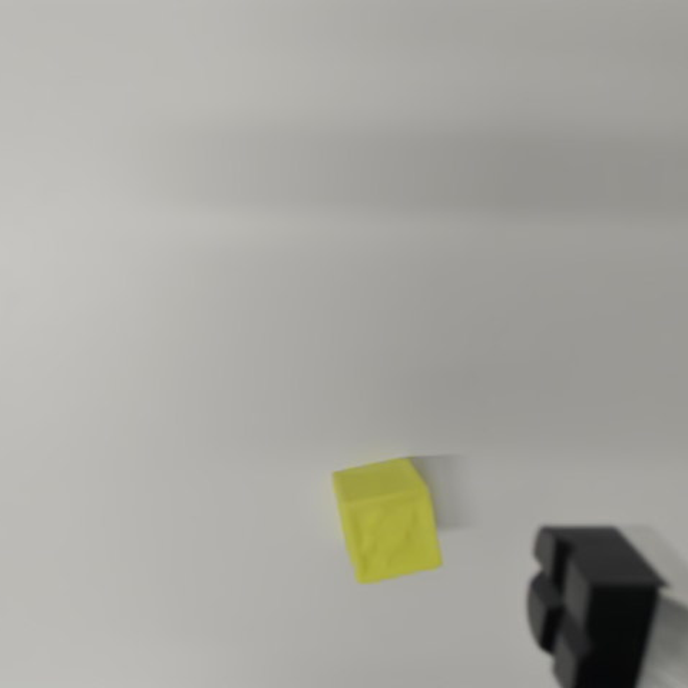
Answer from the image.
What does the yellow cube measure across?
57mm
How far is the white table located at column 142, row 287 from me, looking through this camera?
468mm
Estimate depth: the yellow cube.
450mm
